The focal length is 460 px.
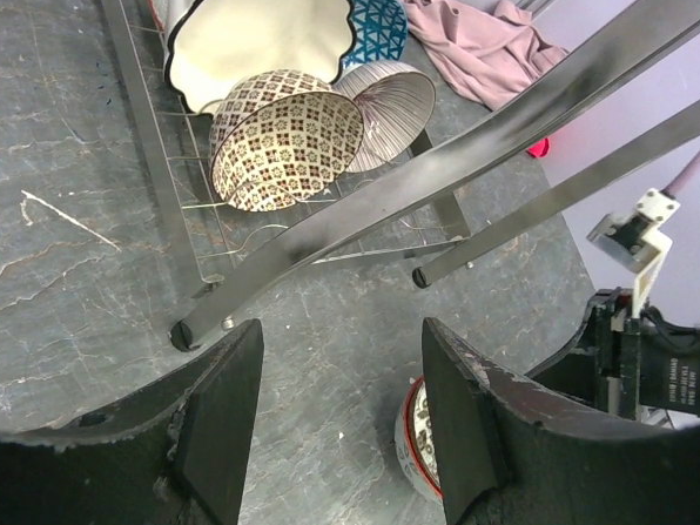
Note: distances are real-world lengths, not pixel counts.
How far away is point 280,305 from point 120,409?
0.982ft

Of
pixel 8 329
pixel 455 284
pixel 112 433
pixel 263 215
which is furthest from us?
pixel 455 284

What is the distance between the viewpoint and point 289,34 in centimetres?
34.3

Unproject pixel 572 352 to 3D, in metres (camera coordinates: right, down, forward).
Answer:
(0.163, 0.066, 0.333)

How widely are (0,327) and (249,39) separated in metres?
0.25

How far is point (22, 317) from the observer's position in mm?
268

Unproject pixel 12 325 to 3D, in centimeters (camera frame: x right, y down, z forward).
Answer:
(-19.7, 3.7, 26.3)

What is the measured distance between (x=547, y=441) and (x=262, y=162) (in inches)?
13.30

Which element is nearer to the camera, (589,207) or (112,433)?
(112,433)

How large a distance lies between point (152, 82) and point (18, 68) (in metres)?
0.09

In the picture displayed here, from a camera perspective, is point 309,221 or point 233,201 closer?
point 309,221

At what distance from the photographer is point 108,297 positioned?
0.988 ft

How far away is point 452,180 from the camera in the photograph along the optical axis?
196 millimetres

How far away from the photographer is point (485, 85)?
738 mm

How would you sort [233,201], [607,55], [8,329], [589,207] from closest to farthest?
[607,55] → [8,329] → [233,201] → [589,207]

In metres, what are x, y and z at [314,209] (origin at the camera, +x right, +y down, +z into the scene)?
(-0.034, -0.051, 0.442)

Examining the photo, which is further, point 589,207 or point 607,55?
point 589,207

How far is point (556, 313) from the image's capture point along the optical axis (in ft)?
2.09

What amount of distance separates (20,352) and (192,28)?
8.92 inches

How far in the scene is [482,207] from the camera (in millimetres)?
629

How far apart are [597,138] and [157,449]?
871mm

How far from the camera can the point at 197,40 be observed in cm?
31.6

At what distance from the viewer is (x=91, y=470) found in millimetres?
49
